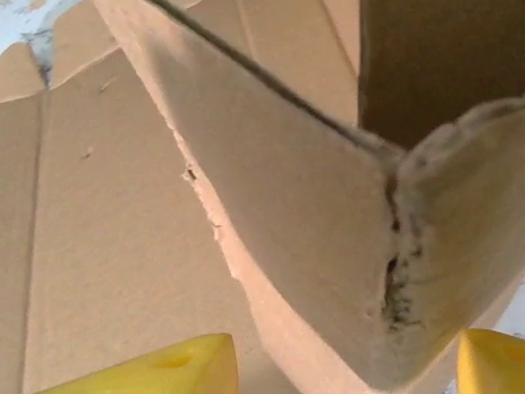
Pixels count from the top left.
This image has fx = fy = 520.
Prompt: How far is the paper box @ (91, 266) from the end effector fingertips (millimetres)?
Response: 237

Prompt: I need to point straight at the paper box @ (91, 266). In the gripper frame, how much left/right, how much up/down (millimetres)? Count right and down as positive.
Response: -138, 102

